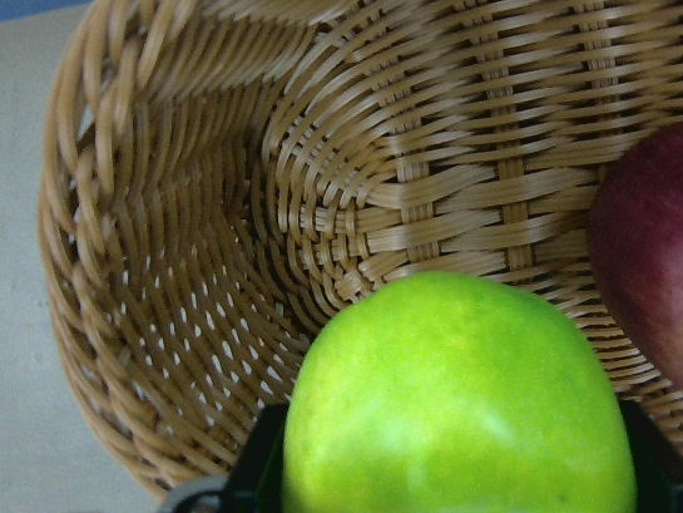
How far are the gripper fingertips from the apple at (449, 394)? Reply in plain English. The gap from the gripper tips to the apple at (449, 394) is around 6.3 cm.
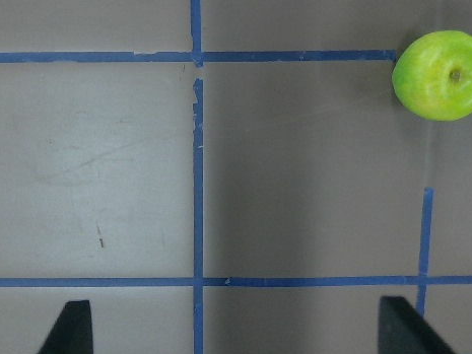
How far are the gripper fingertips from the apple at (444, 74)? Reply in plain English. The gap from the gripper tips to the apple at (444, 74) is around 33.4 cm.
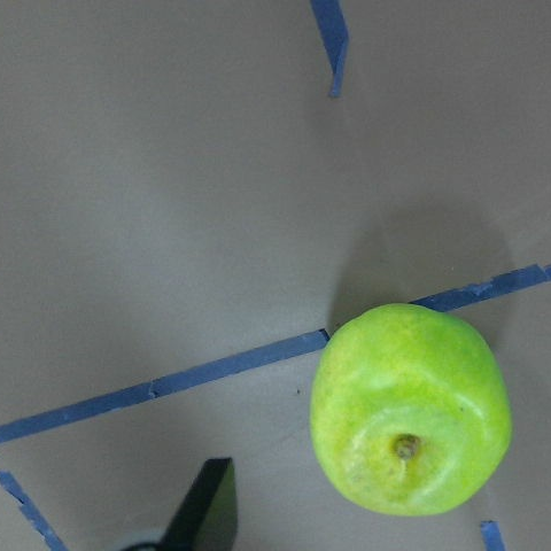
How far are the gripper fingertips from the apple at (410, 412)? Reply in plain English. The gap from the gripper tips to the apple at (410, 412) is around 2.7 cm.
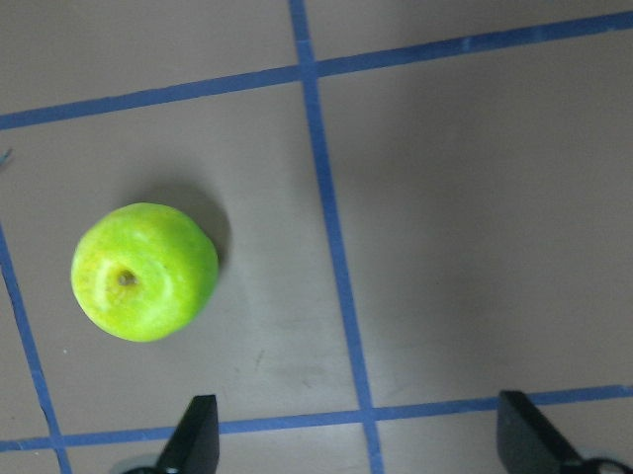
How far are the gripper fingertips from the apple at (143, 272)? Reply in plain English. The gap from the gripper tips to the apple at (143, 272) is around 14.9 cm.
